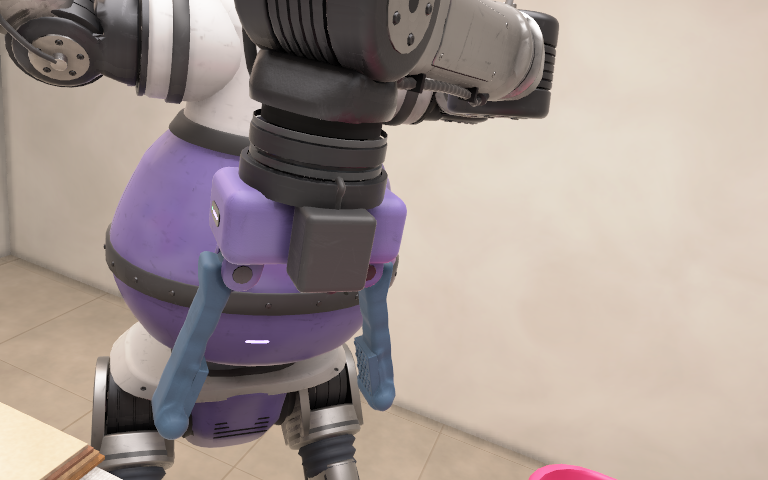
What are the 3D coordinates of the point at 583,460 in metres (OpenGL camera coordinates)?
(0.591, -0.654, -1.738)

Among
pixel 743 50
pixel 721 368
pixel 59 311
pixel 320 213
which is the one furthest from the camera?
pixel 59 311

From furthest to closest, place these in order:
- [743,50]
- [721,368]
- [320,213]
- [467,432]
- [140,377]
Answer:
[467,432], [721,368], [743,50], [140,377], [320,213]

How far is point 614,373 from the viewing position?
163.1cm

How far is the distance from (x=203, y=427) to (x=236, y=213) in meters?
0.84

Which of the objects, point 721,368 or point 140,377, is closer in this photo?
point 140,377

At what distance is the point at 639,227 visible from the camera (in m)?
1.50

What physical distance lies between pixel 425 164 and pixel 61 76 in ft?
3.70

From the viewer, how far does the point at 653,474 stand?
167.4 centimetres

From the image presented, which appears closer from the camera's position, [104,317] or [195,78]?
[195,78]

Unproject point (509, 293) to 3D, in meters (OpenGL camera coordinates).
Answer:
(0.358, -0.153, -1.673)

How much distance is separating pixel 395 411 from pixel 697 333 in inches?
35.90

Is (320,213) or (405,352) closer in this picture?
(320,213)

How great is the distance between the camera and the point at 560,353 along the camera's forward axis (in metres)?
1.67

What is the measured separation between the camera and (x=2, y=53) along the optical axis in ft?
6.84

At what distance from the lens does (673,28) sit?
1.35 metres

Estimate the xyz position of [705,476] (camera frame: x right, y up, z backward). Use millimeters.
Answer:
(889, -654, -1622)

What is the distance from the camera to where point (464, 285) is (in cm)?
171.4

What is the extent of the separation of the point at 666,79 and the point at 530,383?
904mm

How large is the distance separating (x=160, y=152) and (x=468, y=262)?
1110mm

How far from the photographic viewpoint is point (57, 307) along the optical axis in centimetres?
208.3

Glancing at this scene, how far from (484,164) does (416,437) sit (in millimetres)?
848

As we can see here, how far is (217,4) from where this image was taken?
65.6cm
